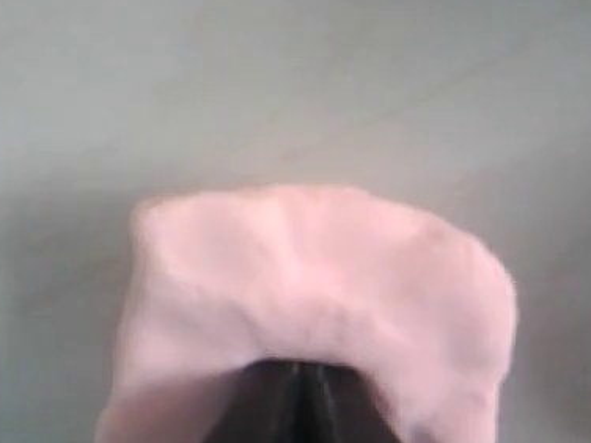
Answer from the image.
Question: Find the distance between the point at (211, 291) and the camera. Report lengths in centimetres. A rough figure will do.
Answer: 11 centimetres

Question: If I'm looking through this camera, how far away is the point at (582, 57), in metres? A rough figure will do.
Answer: 0.11 metres

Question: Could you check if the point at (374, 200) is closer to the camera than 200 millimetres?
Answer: Yep

